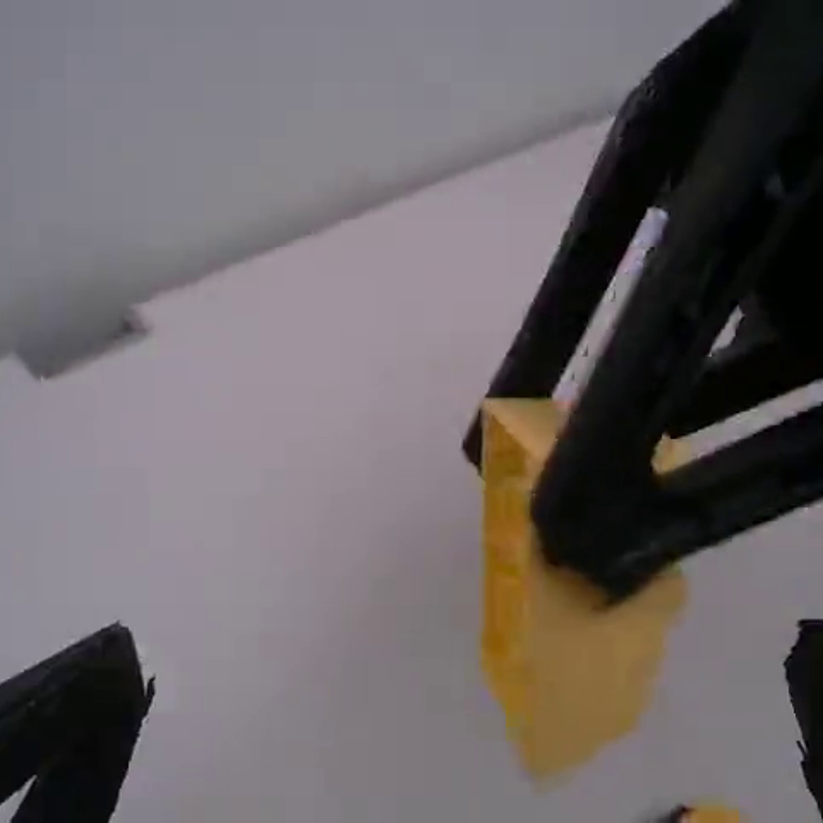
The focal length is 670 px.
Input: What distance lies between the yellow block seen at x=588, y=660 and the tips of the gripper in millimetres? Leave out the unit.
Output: 17
